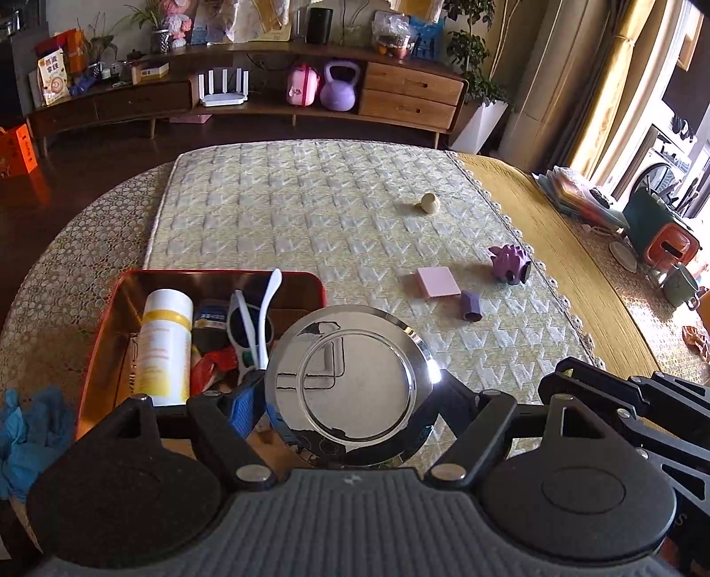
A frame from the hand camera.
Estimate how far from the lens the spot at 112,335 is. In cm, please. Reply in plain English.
Estimated at 22.5 centimeters.
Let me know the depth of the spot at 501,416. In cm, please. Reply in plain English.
Somewhere near 8.2 centimeters.
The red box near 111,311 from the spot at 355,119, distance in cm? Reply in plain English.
About 158.3 centimeters.
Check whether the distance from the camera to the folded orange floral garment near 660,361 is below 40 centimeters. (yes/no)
I can't see the folded orange floral garment here.
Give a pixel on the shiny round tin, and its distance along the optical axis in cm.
351,377, 12.4 centimeters
